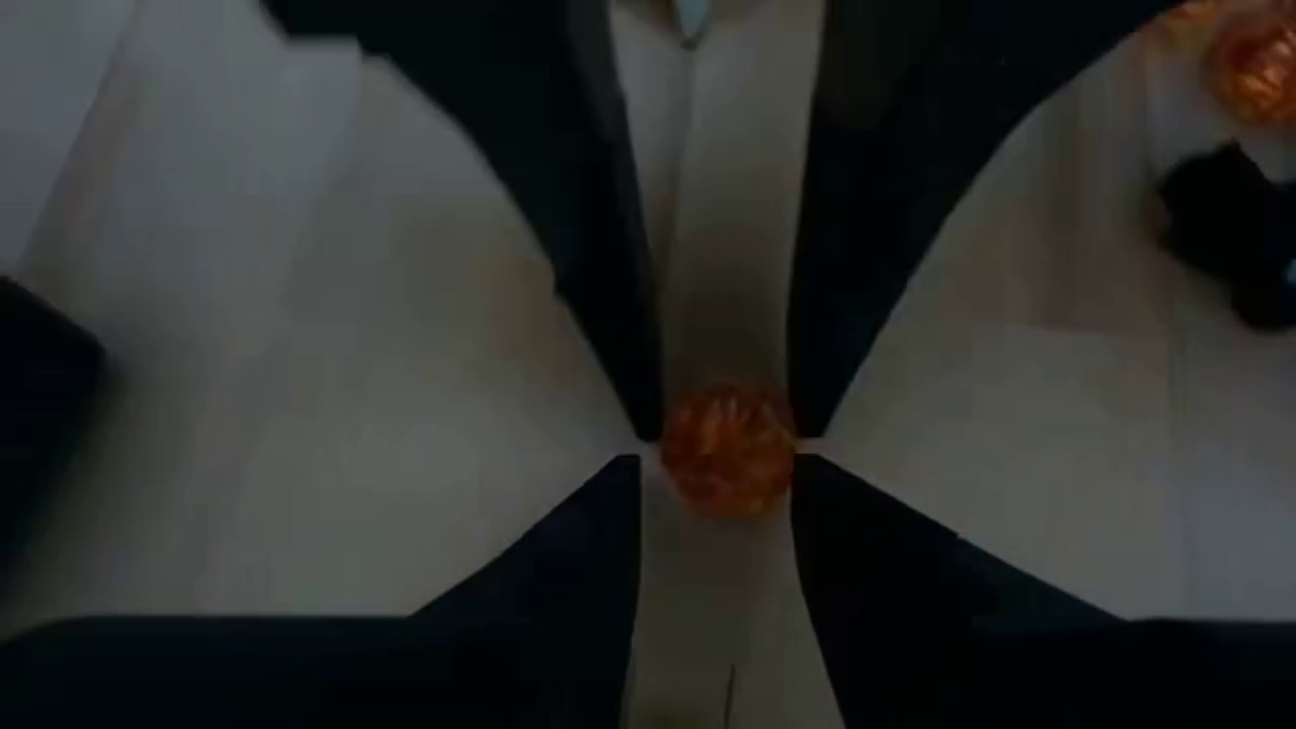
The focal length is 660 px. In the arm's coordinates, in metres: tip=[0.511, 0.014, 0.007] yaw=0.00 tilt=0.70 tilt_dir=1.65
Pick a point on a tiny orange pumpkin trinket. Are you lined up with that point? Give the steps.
Tiny orange pumpkin trinket: at (732, 438)
Where the gripper would land, going straight down: (720, 478)
Error right in the picture ≈ 0.002 m
Error up in the picture ≈ 0.005 m
Picture right, in the arm's axes = (cos(yaw), sin(yaw)) = (cos(0.00), sin(0.00)) = (1.000, 0.000)
Picture up, in the arm's axes = (-sin(yaw), cos(yaw)) = (0.000, 1.000)
Move = error right · picture right + error up · picture up = 0.002 · (1.000, 0.000) + 0.005 · (0.000, 1.000) = (0.002, 0.005) m
New position = tip + move = (0.511, 0.014) + (0.002, 0.005) = (0.513, 0.019) m
Length of the move = √(0.002² + 0.005²) = 0.005 m
Lined up (within 0.02 m)? 0.005 < 0.02, so yes
